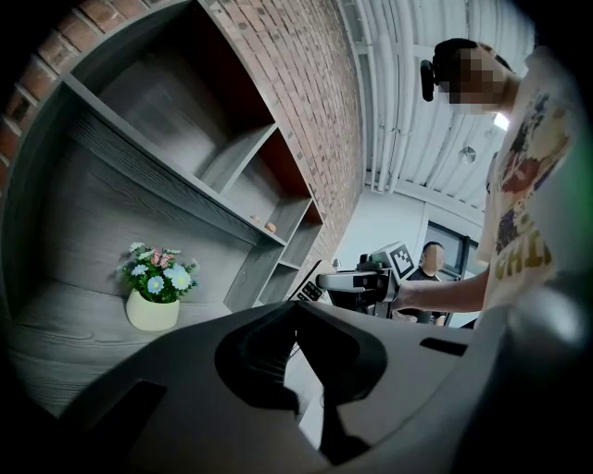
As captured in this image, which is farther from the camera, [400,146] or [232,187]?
[400,146]

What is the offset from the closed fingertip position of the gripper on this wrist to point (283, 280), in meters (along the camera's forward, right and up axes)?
(0.609, -0.065, -0.187)

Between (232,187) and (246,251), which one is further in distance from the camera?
(246,251)

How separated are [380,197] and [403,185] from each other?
44.8cm

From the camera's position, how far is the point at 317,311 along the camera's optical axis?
8.2cm

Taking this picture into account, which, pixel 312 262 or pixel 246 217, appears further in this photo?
pixel 312 262

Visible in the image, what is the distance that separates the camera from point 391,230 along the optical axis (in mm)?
1843

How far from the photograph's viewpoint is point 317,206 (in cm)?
59.6

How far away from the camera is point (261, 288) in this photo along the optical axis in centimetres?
47.2

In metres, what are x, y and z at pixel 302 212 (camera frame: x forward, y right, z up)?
(0.519, 0.029, 0.083)

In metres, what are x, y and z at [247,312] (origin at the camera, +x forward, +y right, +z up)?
(0.073, -0.027, -0.045)

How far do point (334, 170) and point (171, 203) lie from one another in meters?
0.991

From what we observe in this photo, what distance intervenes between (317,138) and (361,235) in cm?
168.0

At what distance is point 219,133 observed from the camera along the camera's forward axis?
0.935 feet

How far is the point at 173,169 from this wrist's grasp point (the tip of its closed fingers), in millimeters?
236

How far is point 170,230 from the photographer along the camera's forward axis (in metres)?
0.276

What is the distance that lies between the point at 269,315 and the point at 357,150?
5.406 feet

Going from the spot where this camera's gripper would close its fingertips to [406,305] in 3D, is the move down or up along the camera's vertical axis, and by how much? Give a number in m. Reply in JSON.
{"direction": "down", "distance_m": 0.092}

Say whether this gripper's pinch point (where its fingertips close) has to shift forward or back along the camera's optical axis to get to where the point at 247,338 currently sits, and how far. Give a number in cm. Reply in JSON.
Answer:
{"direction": "back", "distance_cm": 5.8}

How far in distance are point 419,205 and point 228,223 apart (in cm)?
263.1

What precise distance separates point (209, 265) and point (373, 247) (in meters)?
2.029

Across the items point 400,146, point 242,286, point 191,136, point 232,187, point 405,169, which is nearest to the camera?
point 191,136

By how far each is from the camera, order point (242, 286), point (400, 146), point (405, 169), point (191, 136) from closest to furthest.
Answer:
point (191, 136)
point (242, 286)
point (400, 146)
point (405, 169)

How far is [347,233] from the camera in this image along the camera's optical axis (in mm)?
2068

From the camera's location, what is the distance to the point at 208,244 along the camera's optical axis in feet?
1.257

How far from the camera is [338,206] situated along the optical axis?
1.359 meters

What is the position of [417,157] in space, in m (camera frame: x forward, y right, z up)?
(1.418, 1.687, 1.060)
